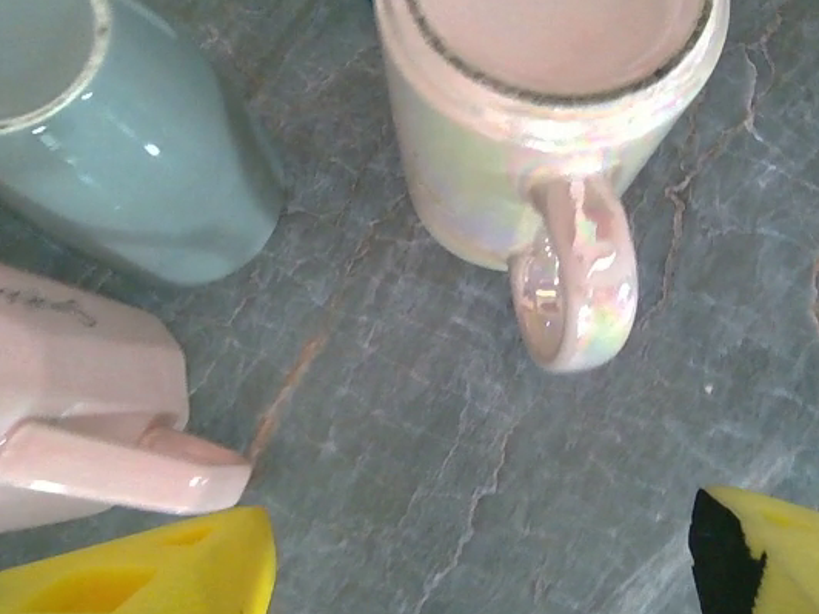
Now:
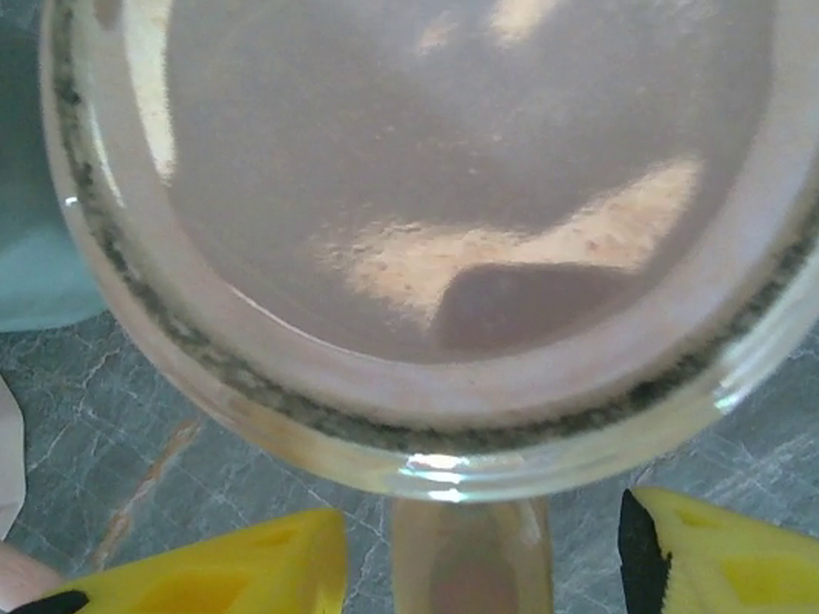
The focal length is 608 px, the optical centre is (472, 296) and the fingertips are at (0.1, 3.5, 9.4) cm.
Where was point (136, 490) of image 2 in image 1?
[277, 395]
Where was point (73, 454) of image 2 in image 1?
[224, 376]
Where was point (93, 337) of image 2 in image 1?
[234, 287]
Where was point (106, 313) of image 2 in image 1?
[247, 265]
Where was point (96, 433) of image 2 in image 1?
[241, 357]
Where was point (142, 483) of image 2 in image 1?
[281, 390]
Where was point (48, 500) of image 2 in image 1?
[207, 414]
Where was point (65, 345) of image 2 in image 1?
[213, 296]
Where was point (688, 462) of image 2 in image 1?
[673, 311]
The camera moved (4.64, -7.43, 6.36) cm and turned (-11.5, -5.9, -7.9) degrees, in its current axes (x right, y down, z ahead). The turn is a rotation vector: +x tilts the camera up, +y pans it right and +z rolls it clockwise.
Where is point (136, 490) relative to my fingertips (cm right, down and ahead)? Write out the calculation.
Match in image 1: (277, 395)
Lens distortion: small
With the camera's turn undone = (277, 395) rotated by (11.5, 5.9, 7.9) degrees = (342, 249)
Disparity in y = 249 − 490 = -241 px
Pixels from centre = 249 − 296 = -47 px
Depth = (focal length × move down − pixels from centre × move ahead) / disparity = (608 × (-7.43) − (-47) × 6.36) / (-241) = (-4517.44 − (-298.92)) / (-241) = -4218.52 / (-241) = 17.5 cm
Right of the camera = (x − centre x) × depth / focal length = (136 − 472) × 17.5 / 608 = -9.7 cm
Down from the camera = (y − centre y) × depth / focal length = (490 − 296) × 17.5 / 608 = 5.6 cm
From the fingertips = (right, down, depth) − fingertips = (-9.7, 5.6, 17.5) − (0.1, 3.5, 9.4) = (-9.8, 2.1, 8.1) cm
Between the fingers? no
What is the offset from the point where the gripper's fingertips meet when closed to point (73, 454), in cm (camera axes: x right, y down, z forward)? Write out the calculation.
Match in image 1: (224, 376)
Lens distortion: small
With the camera's turn undone = (224, 376) rotated by (11.5, 5.9, 7.9) degrees = (294, 224)
Disparity in y = 224 − 454 = -230 px
Pixels from centre = 224 − 296 = -72 px
Depth = (focal length × move down − pixels from centre × move ahead) / disparity = (608 × (-7.43) − (-72) × 6.36) / (-230) = (-4517.44 − (-457.92)) / (-230) = -4059.52 / (-230) = 17.7 cm
Right of the camera ≈ -11.8 cm
Down from the camera ≈ 4.7 cm
From the fingertips = (right, down, depth) − fingertips = (-11.8, 4.7, 17.7) − (0.1, 3.5, 9.4) = (-11.9, 1.2, 8.3) cm
Between the fingers? no
